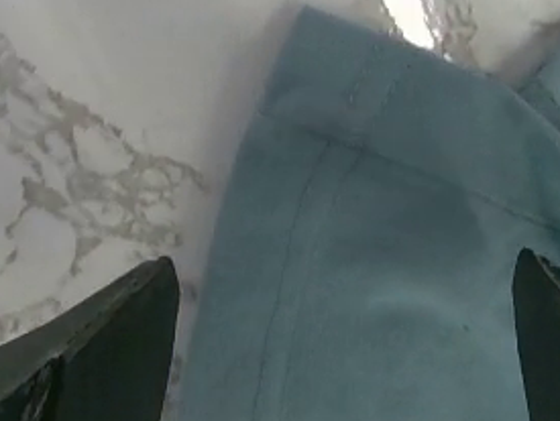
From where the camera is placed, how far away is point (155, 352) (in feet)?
0.444

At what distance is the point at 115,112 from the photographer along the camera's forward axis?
156mm

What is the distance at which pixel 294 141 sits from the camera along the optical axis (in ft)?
0.517

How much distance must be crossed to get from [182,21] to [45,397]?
0.084 meters

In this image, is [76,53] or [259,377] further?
[259,377]

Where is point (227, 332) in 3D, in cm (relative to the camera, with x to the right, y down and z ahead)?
(-1.1, 2.5, 17.0)

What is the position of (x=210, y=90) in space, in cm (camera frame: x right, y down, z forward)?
(-1.3, -2.4, 15.8)

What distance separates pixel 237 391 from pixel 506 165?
75 millimetres

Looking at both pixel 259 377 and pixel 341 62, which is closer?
pixel 341 62

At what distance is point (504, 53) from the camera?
16.6 cm

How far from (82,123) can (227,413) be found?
0.227 feet

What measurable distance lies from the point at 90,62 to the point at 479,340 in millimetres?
102

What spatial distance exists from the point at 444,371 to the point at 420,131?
5.6 centimetres

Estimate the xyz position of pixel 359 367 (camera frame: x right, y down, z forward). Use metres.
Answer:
(0.018, 0.034, 0.175)

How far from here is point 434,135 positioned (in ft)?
0.521

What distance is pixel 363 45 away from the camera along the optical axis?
153 millimetres

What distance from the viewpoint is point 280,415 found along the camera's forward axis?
0.177m

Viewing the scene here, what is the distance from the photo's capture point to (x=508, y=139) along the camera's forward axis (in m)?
0.160

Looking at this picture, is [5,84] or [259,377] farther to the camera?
[259,377]

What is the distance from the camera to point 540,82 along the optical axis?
6.47 inches
